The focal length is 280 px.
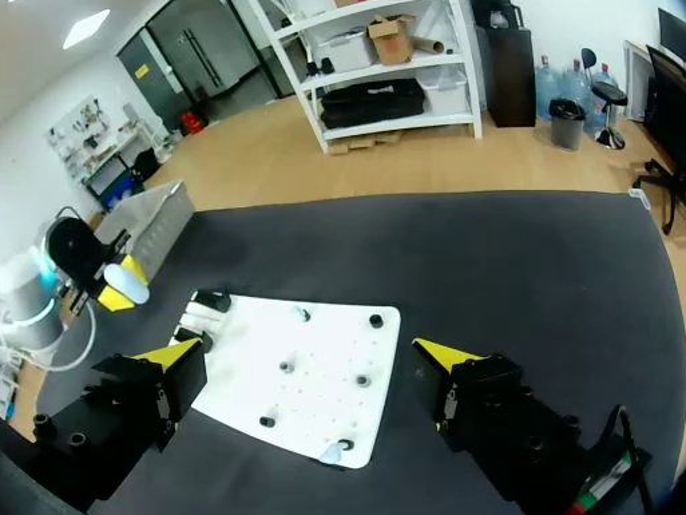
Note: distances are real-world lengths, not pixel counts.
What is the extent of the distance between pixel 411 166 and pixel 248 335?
62.12 inches

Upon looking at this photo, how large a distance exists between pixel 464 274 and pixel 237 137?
3.36m

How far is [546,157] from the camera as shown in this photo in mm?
1324

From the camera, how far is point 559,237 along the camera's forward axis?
0.868ft

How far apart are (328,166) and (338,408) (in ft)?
6.13

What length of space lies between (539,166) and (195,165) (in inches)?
132.35

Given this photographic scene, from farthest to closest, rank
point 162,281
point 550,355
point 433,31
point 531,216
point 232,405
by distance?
point 433,31
point 162,281
point 531,216
point 232,405
point 550,355

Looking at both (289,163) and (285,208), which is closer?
(285,208)

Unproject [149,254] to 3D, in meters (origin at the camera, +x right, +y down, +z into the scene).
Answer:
(-0.369, -0.002, 0.452)

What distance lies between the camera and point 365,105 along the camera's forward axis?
5.868 ft

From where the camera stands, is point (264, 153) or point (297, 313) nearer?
point (297, 313)

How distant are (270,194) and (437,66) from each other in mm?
1486

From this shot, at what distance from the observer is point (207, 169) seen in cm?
266.2

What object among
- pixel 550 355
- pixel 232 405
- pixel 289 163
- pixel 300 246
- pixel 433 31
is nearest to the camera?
pixel 550 355

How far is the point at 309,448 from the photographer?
213mm

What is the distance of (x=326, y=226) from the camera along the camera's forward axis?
39.8 centimetres

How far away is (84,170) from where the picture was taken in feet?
8.56

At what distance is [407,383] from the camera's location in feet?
0.77

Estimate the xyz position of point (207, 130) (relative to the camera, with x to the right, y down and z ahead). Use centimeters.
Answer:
(-210.3, -200.6, 378.1)

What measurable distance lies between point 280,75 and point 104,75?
308.1 cm

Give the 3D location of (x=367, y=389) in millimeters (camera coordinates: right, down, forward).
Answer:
(23, 120, 237)

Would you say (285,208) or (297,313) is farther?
(285,208)

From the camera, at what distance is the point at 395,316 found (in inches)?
10.85
